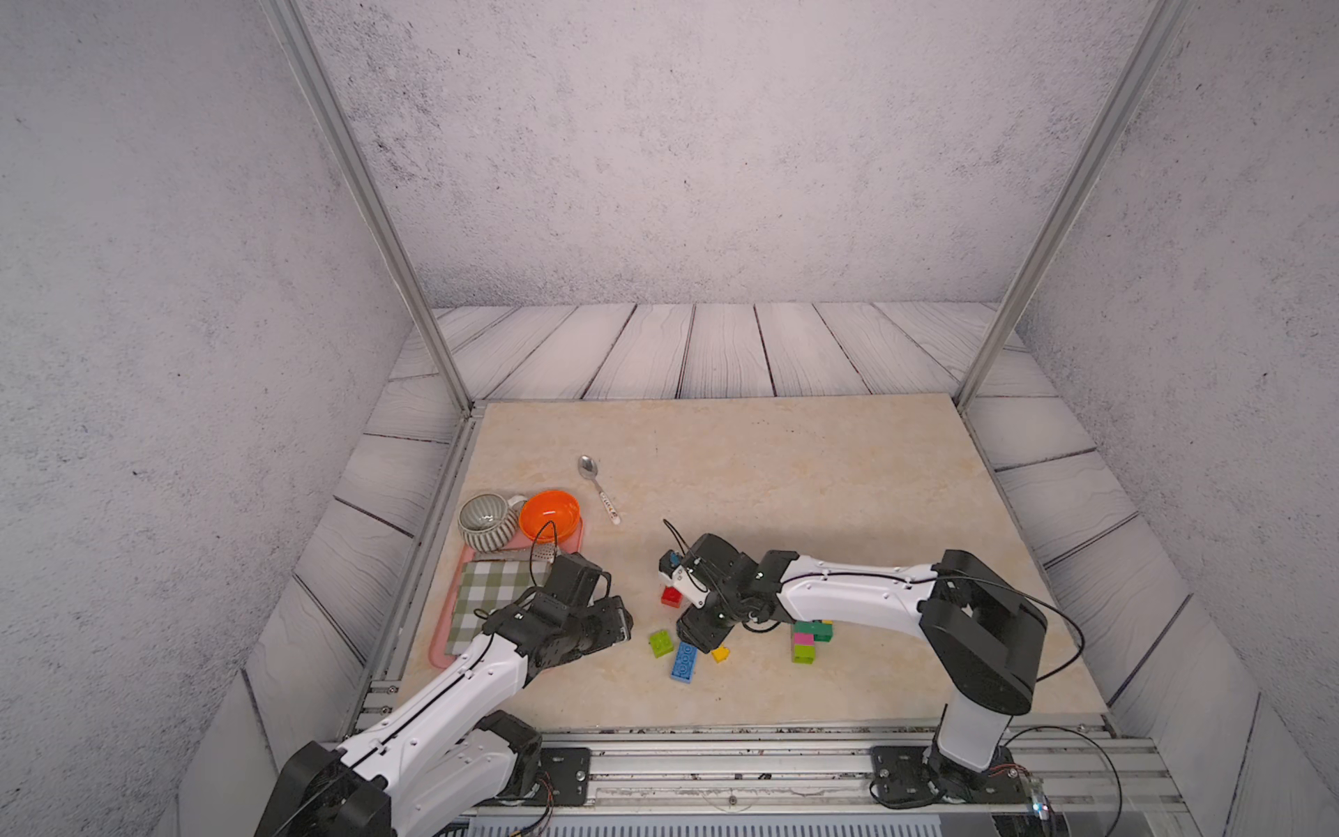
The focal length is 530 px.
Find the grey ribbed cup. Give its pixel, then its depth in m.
(488, 522), 1.018 m
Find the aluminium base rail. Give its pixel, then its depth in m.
(733, 762), 0.769 m
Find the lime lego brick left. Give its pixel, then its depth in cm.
(662, 643), 85.9 cm
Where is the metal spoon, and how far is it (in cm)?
(587, 464), 109.5 cm
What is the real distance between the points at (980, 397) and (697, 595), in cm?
86.3
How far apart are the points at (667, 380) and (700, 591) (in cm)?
59.9
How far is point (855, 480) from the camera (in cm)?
109.3
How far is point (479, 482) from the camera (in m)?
1.099
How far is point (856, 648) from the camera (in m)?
0.874
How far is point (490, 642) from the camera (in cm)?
55.7
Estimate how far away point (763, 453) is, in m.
1.143
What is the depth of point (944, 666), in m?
0.488
